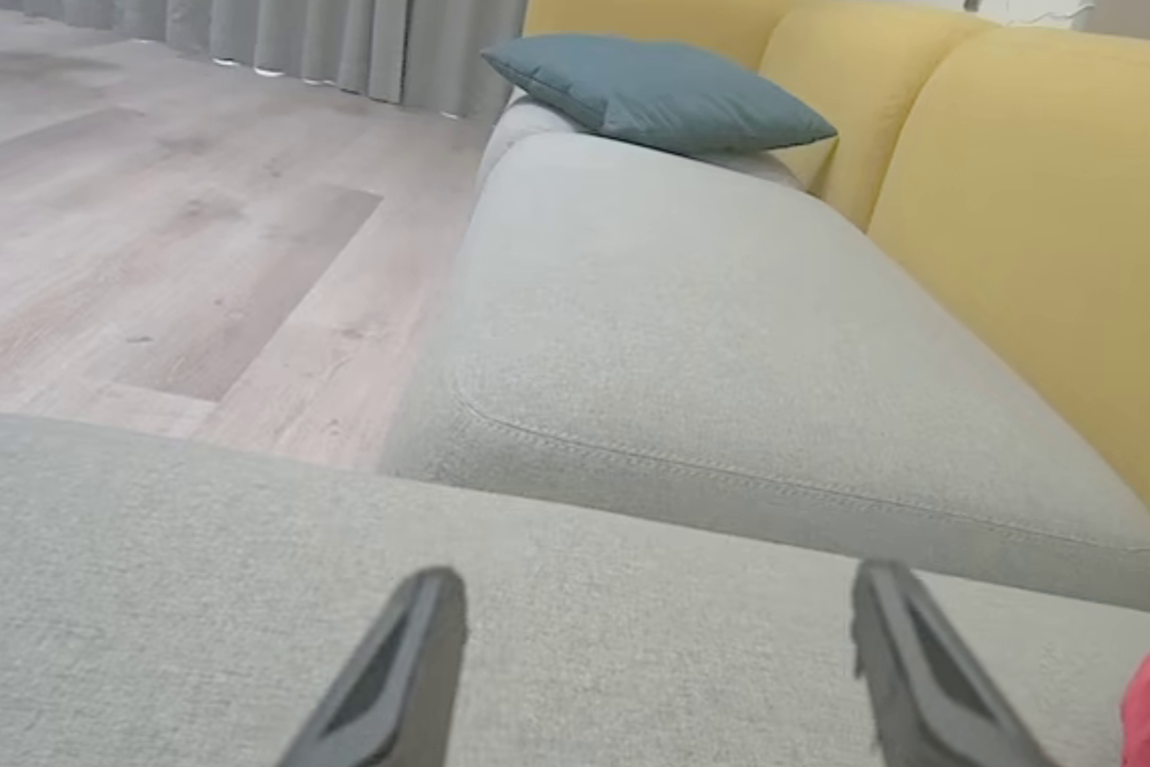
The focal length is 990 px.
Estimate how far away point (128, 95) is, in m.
2.570
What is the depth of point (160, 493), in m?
0.386
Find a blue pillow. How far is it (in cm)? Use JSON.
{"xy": [656, 95], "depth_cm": 159.9}
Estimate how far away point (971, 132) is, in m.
1.297
